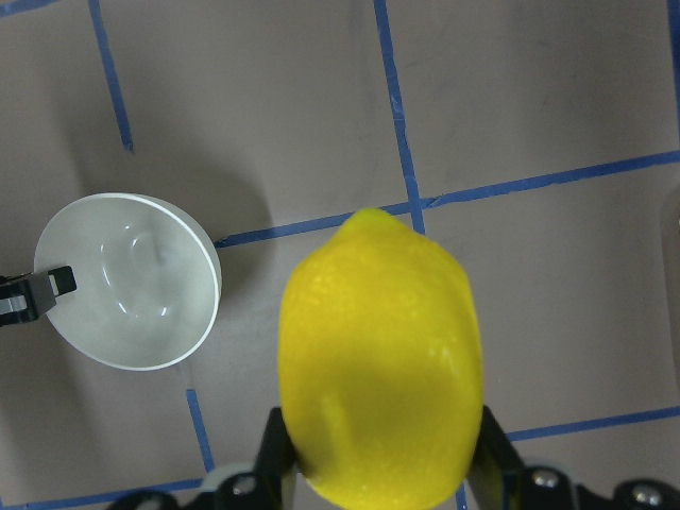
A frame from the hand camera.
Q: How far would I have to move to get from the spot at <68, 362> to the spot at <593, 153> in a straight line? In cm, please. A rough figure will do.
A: about 53 cm
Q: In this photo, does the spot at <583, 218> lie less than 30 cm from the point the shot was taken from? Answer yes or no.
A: no
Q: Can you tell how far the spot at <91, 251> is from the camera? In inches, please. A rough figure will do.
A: about 17 in
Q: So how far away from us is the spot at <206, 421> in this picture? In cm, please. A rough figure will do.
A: about 49 cm
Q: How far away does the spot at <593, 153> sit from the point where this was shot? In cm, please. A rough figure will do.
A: about 43 cm
